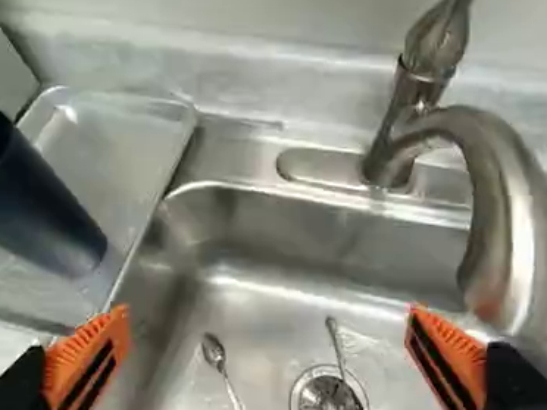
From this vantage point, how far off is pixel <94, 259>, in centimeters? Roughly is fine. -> 37
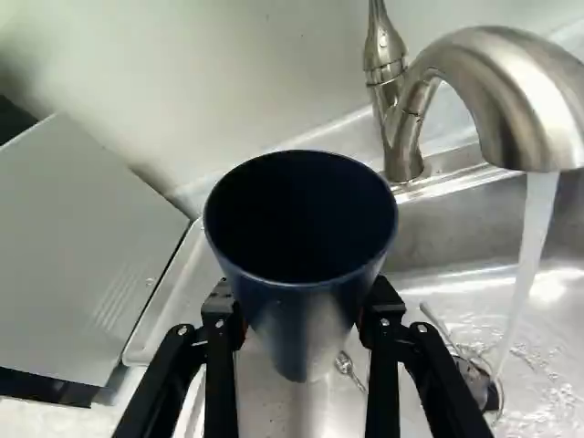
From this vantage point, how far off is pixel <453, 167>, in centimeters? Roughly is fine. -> 32
